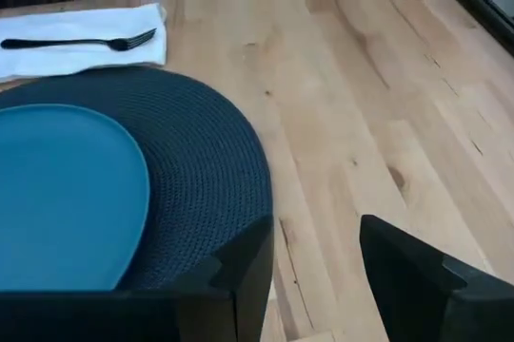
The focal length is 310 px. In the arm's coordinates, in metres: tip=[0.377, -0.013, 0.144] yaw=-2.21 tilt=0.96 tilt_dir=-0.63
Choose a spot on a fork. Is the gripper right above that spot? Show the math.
Fork: pixel (121, 44)
Going straight down, the gripper lands at: (305, 310)
Error right in the image ≈ -0.232 m
Error up in the image ≈ 0.320 m
Image right, in the arm's axes = (cos(yaw), sin(yaw)) = (cos(-2.21), sin(-2.21)) = (-0.597, -0.803)
Image up, in the arm's axes = (-sin(yaw), cos(yaw)) = (0.803, -0.597)
Move = error right × image right + error up × image up = -0.232 × (-0.597, -0.803) + 0.320 × (0.803, -0.597) = (0.395, -0.005) m
New position = tip + move = (0.377, -0.013) + (0.395, -0.005) = (0.772, -0.018) m
Distance to move = √(0.395² + (-0.005)²) = 0.395 m
Lined up (within 0.02 m)? 0.395 ≥ 0.02, so no
